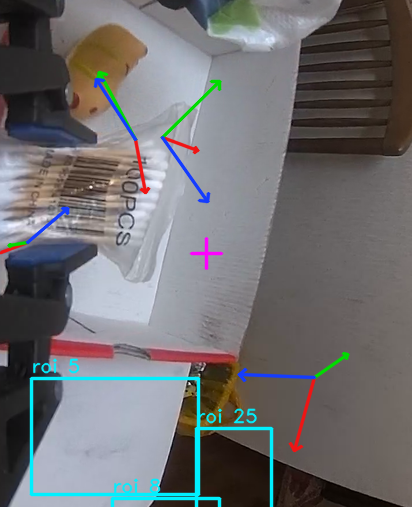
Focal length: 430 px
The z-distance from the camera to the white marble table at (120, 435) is 39.4 cm.
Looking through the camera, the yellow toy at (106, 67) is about 27.8 cm away.
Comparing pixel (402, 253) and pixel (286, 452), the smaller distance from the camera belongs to pixel (402, 253).
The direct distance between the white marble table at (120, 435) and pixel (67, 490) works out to 7.9 cm.
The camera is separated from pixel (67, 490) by 35.5 cm.
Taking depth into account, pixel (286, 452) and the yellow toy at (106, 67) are 116.7 cm apart.
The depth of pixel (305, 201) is 115.0 cm.
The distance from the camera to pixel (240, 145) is 36.5 cm.
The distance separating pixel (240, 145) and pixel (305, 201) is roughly 82.5 cm.
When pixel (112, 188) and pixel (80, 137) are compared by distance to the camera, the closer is pixel (80, 137).
